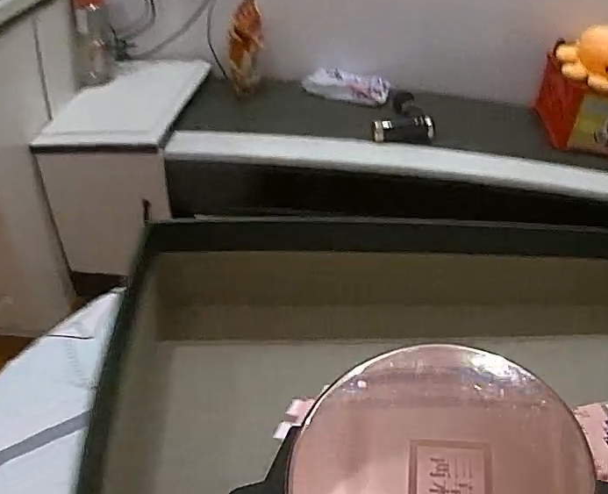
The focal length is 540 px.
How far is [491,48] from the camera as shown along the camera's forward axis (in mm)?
1179

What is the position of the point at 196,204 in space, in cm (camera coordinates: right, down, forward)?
(-22.1, -8.9, 109.7)

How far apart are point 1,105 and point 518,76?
115.0 cm

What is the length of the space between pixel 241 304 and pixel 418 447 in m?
0.20

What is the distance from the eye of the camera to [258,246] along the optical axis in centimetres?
25.8

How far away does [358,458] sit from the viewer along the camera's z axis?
0.08 metres

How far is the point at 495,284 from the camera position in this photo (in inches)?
10.45

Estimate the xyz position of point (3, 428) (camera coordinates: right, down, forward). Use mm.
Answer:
(-151, 81, 224)

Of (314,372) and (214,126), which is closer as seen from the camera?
(314,372)

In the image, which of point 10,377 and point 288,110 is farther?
point 288,110

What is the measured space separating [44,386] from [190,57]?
1.17 metres

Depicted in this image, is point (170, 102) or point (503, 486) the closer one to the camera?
point (503, 486)

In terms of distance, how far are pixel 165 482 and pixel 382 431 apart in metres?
0.16

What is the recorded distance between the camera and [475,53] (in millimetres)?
1194

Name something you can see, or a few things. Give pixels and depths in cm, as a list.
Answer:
- dark-rimmed tray (188, 319): 26.9 cm
- rose-gold mirrored cup (442, 486): 7.1 cm

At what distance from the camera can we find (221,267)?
10.33 inches

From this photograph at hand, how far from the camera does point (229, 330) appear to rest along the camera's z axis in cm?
26.9

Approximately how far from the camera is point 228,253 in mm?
259
